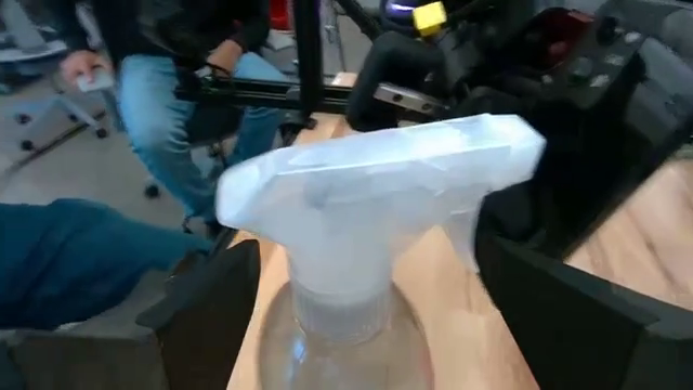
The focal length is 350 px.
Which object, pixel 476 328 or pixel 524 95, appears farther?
pixel 476 328

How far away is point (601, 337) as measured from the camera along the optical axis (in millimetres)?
65

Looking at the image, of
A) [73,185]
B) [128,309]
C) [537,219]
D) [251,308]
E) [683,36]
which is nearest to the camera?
[128,309]

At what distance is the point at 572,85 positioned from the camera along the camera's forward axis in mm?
167

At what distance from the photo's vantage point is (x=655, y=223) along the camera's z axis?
0.411 m

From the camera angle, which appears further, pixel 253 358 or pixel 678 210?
pixel 678 210

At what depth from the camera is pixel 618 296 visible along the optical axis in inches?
2.71

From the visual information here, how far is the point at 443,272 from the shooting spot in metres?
0.368

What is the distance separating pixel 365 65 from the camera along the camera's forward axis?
19.5 centimetres

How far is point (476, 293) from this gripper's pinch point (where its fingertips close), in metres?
0.278

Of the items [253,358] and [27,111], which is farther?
[27,111]

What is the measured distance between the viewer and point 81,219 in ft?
1.873

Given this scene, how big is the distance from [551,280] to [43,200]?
90.28 inches

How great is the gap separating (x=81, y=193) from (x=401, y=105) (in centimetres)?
210.2

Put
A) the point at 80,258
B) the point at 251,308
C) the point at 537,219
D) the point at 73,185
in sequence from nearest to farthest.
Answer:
the point at 251,308
the point at 537,219
the point at 80,258
the point at 73,185

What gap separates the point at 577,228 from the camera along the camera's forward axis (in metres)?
0.155

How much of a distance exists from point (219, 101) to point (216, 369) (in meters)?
0.702

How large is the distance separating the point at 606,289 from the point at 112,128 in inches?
108.97

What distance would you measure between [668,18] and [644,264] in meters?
0.328

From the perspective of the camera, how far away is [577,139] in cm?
16.1

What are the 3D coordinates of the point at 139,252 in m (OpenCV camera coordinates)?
(-0.345, 0.095, 0.586)

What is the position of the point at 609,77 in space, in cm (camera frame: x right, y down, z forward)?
(11.7, -5.2, 15.3)

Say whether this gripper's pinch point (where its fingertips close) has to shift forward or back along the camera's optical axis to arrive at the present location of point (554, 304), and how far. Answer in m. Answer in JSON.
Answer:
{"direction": "back", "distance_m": 0.032}

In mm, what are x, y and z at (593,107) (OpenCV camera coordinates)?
(112, -40, 156)

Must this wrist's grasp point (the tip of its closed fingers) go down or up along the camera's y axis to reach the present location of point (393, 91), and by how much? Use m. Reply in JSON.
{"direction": "up", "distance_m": 0.080}

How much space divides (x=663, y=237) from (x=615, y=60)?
1.176 ft

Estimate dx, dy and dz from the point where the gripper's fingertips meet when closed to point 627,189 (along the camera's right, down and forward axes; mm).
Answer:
(106, -22, 33)
